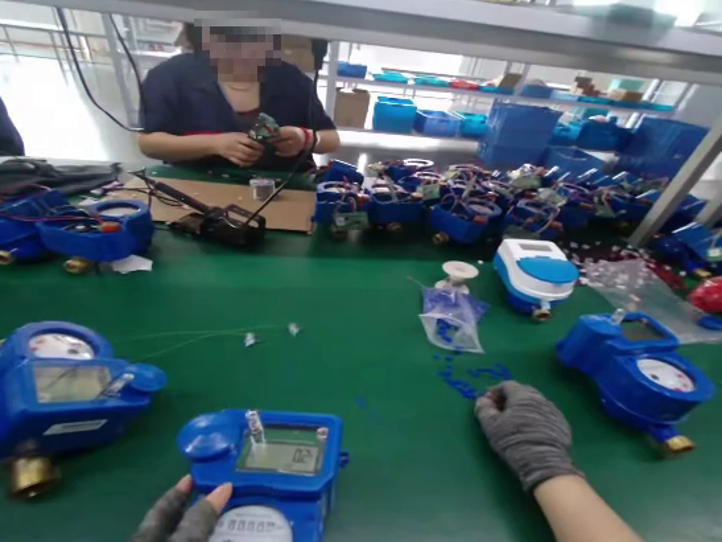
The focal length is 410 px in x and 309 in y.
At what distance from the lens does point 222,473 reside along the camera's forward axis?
0.938 feet

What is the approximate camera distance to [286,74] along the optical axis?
105.4 cm

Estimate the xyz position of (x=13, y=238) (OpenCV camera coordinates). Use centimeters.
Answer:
(-51.4, -6.6, 62.5)

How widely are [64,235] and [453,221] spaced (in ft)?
2.13

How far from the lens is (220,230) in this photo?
858 millimetres

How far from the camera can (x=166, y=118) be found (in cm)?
108.8

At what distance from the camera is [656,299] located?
743mm

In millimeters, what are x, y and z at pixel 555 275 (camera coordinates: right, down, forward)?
(292, 8, 601)

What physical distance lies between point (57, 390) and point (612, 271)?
35.60 inches

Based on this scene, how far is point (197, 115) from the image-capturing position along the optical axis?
110.1 centimetres

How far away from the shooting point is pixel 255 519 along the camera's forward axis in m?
0.28

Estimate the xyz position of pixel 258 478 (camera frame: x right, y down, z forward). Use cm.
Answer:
(-6.7, 18.2, 28.1)

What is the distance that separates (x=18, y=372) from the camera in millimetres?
343

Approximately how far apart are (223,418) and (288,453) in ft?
0.19

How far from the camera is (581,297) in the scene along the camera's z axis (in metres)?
0.69
